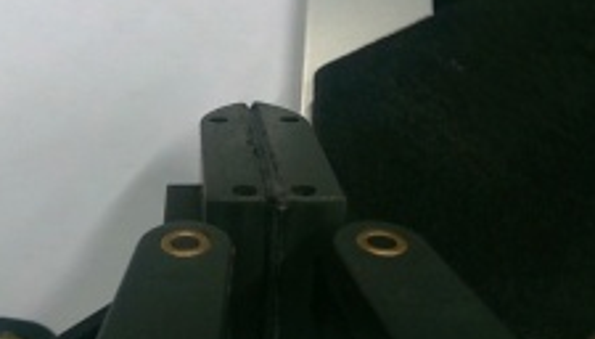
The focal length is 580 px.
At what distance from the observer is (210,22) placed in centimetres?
13.0

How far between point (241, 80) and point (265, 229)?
0.176 ft

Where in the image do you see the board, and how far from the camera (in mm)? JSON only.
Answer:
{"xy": [551, 128], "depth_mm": 119}

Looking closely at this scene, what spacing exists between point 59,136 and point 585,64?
11.0 cm

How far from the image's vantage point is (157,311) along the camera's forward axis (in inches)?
2.36

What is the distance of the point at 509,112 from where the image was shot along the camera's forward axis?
11.9 centimetres

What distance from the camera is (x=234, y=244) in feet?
0.26

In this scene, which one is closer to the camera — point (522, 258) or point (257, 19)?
point (522, 258)

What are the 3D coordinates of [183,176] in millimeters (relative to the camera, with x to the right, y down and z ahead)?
(-22, 1, 110)

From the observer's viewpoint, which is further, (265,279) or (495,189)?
(495,189)

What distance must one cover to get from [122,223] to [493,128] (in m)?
0.07

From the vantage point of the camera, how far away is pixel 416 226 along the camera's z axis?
104mm

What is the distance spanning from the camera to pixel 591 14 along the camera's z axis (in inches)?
5.52

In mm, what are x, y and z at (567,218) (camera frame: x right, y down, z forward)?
(48, 9, 111)

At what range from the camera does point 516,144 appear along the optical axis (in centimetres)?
11.6

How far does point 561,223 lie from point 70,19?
0.350ft

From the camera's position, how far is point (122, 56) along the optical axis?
0.12 m

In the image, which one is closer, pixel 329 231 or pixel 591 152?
pixel 329 231
